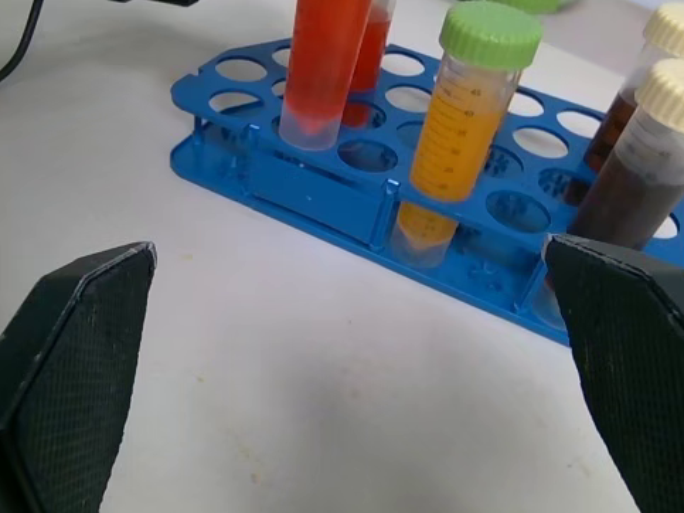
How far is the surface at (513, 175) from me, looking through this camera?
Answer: around 0.262 meters
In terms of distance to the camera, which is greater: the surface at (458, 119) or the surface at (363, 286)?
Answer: the surface at (363, 286)
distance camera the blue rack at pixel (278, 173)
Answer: around 0.255 meters
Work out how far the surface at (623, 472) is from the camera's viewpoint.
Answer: around 0.081 meters
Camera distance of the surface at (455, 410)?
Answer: around 0.222 meters
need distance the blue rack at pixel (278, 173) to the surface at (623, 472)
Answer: around 0.199 meters
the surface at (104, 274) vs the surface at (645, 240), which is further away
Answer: the surface at (645, 240)
